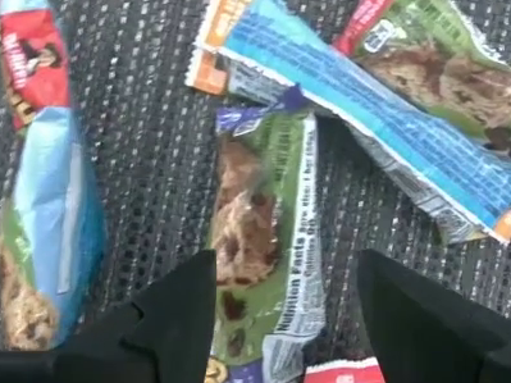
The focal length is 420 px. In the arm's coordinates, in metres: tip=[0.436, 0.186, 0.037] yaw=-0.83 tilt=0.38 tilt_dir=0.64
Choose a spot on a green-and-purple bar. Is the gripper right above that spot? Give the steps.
Green-and-purple bar: pixel (267, 244)
Where the gripper would land: (281, 256)
Offset right in the image ≈ -0.004 m
Offset up in the image ≈ 0.004 m
Image right, in the arm's axes = (cos(yaw), sin(yaw)) = (cos(-0.83), sin(-0.83)) = (0.675, -0.738)
Image up, in the arm's axes = (-sin(yaw), cos(yaw)) = (0.738, 0.675)
Move = offset right × image right + offset up × image up = -0.004 × (0.675, -0.738) + 0.004 × (0.738, 0.675) = (0.000, 0.006) m
New position = tip + move = (0.436, 0.186) + (0.000, 0.006) = (0.436, 0.192) m
Length of the move = √(0.000² + 0.006²) = 0.006 m
Lined up (within 0.02 m)? 0.006 < 0.02, so yes
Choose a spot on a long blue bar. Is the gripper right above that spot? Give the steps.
Long blue bar: pixel (375, 114)
Where the gripper would land: (281, 256)
Offset right in the image ≈ 0.029 m
Offset up in the image ≈ 0.045 m
Image right, in the arm's axes = (cos(yaw), sin(yaw)) = (cos(-0.83), sin(-0.83)) = (0.675, -0.738)
Image up, in the arm's axes = (-sin(yaw), cos(yaw)) = (0.738, 0.675)
Move = offset right × image right + offset up × image up = 0.029 × (0.675, -0.738) + 0.045 × (0.738, 0.675) = (0.053, 0.009) m
New position = tip + move = (0.436, 0.186) + (0.053, 0.009) = (0.489, 0.195) m
Length of the move = √(0.053² + 0.009²) = 0.054 m
Lined up (within 0.02 m)? 0.054 ≥ 0.02, so no
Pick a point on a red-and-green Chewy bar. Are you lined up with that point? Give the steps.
Red-and-green Chewy bar: pixel (466, 83)
Where the gripper would land: (281, 256)
Offset right in the image ≈ 0.063 m
Offset up in the image ≈ 0.057 m
Image right, in the arm's axes = (cos(yaw), sin(yaw)) = (cos(-0.83), sin(-0.83)) = (0.675, -0.738)
Image up, in the arm's axes = (-sin(yaw), cos(yaw)) = (0.738, 0.675)
Move = offset right × image right + offset up × image up = 0.063 × (0.675, -0.738) + 0.057 × (0.738, 0.675) = (0.085, -0.008) m
New position = tip + move = (0.436, 0.186) + (0.085, -0.008) = (0.521, 0.178) m
Length of the move = √(0.085² + (-0.008)²) = 0.085 m
Lined up (within 0.02 m)? 0.085 ≥ 0.02, so no
